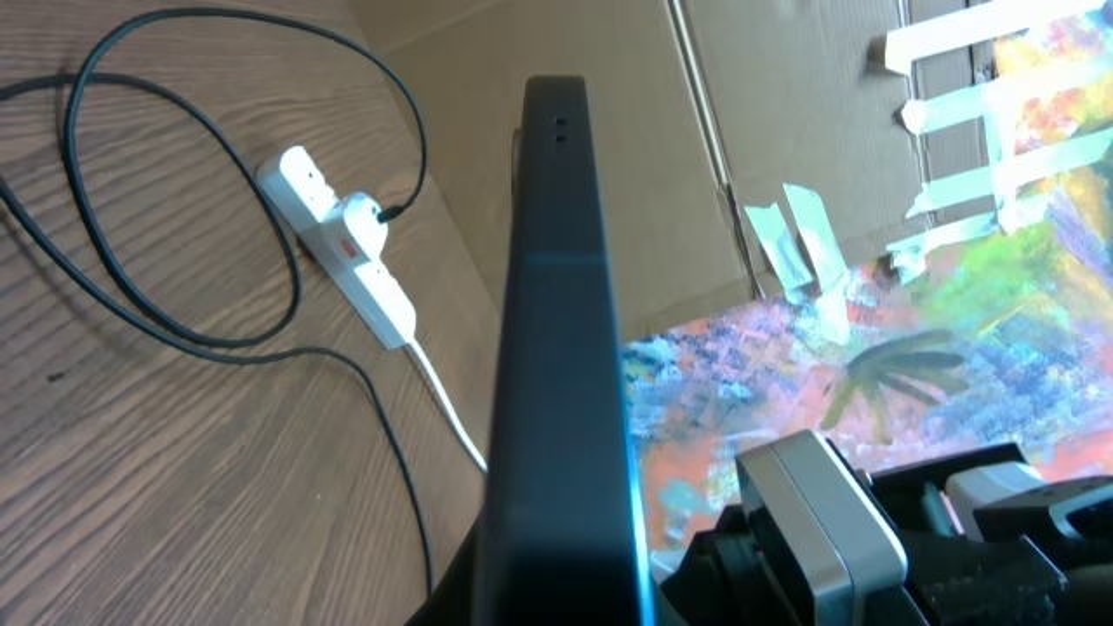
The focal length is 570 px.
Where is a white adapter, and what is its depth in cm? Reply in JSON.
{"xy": [338, 226], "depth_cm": 46.8}
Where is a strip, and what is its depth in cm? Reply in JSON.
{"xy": [1075, 153], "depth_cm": 91.9}
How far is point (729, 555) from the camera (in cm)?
18.9
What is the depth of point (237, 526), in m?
0.32
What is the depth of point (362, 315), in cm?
53.6
